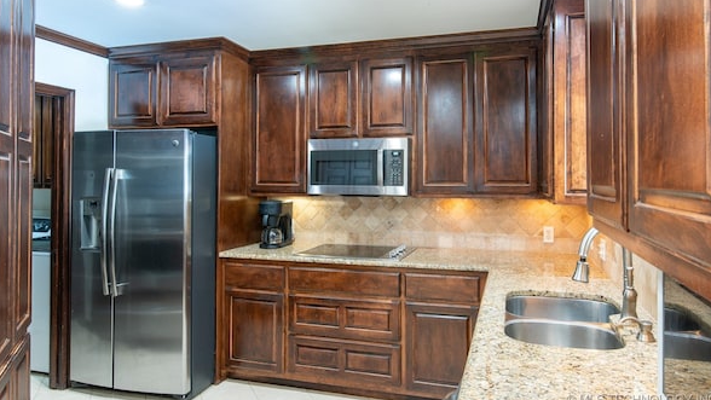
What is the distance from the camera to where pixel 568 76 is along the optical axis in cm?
212

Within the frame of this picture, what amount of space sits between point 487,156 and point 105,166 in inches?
98.6

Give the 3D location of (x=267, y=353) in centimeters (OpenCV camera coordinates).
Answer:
(-60, 105, 313)

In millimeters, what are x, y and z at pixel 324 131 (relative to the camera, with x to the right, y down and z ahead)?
(-223, -501, 3286)

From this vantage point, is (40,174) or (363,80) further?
(40,174)

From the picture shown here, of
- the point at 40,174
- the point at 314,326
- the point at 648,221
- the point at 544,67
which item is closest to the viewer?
the point at 648,221

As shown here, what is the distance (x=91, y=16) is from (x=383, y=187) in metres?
2.06

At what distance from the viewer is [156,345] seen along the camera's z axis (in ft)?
9.68

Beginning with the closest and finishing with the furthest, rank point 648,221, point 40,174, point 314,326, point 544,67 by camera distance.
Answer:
1. point 648,221
2. point 544,67
3. point 314,326
4. point 40,174

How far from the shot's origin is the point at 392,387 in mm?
2888

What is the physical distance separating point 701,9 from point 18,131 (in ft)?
6.00

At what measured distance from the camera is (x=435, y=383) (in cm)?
280

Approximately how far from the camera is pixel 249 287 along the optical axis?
3149 millimetres

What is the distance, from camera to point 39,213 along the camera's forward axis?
4.17m

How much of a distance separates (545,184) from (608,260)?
520 mm

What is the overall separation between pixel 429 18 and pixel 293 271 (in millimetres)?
1824

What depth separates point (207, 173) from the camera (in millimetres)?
3082

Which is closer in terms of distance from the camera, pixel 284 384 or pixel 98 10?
pixel 98 10

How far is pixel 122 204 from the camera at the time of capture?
2.96 metres

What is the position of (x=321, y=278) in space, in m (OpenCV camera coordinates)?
(-0.23, 0.52, 3.01)

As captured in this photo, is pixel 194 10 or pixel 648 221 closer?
pixel 648 221

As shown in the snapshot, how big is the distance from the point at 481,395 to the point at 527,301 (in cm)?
113

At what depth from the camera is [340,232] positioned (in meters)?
3.61
